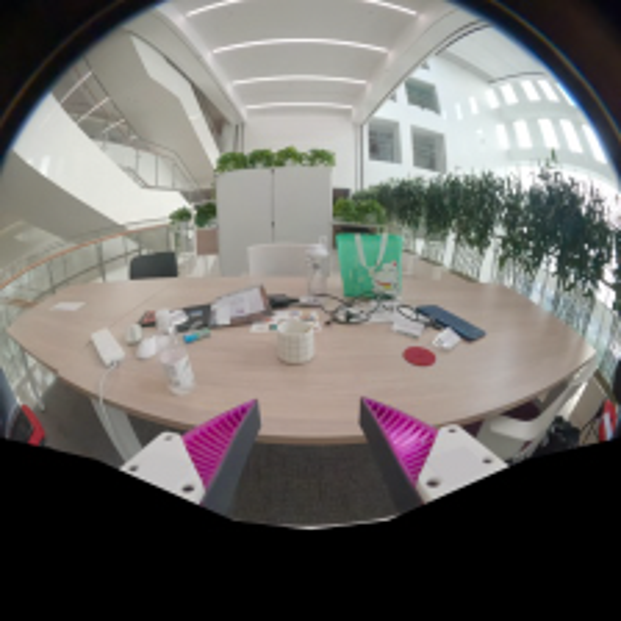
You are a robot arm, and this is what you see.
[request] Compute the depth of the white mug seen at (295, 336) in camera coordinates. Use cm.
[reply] 52.5 cm.
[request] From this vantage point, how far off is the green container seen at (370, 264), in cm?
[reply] 89.8 cm, roughly.
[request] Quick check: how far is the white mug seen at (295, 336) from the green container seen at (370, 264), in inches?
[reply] Just about 20.0 in.
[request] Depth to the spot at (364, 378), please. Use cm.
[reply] Around 50.1 cm.
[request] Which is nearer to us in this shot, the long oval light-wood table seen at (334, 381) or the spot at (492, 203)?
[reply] The nearer one is the long oval light-wood table seen at (334, 381).
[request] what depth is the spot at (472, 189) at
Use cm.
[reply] Approximately 223.9 cm.
